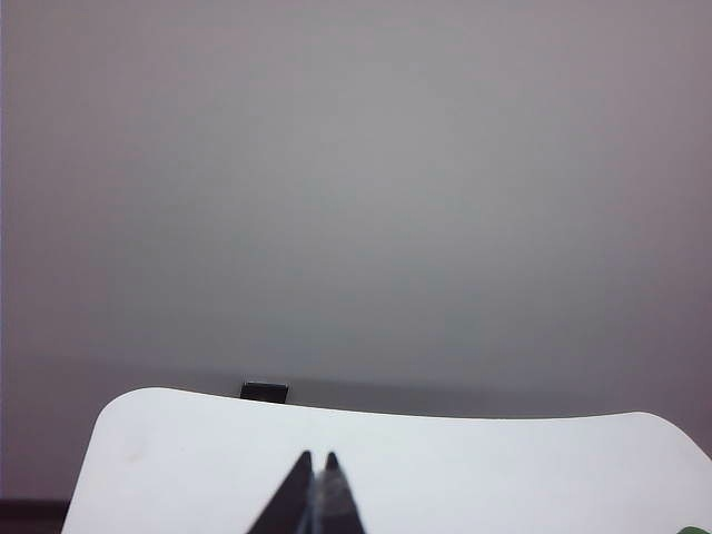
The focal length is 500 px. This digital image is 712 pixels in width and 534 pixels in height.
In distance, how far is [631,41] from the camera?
30.28 inches

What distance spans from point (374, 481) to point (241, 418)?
0.475 feet

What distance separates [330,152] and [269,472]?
47.1cm

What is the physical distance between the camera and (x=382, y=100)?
29.23 inches

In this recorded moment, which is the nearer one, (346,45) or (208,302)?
(346,45)

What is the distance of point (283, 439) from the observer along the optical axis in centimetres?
50.0

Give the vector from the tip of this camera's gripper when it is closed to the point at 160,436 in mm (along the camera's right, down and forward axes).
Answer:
(-179, 117, 372)

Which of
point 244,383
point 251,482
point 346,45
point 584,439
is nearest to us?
point 251,482

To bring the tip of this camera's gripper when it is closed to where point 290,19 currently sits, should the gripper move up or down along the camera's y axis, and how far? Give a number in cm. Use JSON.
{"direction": "up", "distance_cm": 36.9}

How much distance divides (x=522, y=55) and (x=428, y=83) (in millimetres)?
145

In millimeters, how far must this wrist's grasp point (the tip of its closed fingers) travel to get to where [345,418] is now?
469

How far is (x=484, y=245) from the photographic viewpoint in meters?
0.883

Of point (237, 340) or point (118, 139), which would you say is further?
point (237, 340)

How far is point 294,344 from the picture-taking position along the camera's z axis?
3.027 ft

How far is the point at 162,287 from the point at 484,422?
21.39 inches

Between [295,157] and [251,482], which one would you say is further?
[295,157]

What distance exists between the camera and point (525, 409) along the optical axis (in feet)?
3.617

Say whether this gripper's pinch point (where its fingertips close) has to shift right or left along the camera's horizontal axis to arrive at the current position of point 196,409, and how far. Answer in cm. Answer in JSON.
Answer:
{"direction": "left", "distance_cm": 15.9}

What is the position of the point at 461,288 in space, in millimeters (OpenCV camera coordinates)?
(174, 37, 918)

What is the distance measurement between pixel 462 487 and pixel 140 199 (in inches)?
23.26

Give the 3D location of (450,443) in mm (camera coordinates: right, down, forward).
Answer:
(93, 192, 555)

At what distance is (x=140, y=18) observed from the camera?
25.45 inches

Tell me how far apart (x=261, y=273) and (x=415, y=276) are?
266mm

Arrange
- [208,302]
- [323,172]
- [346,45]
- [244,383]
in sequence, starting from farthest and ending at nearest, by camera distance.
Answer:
[244,383]
[208,302]
[323,172]
[346,45]

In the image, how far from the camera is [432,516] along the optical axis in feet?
1.529

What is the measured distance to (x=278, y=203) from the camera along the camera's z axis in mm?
786

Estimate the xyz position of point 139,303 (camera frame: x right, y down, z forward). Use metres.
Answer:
(-0.371, 0.057, 0.833)
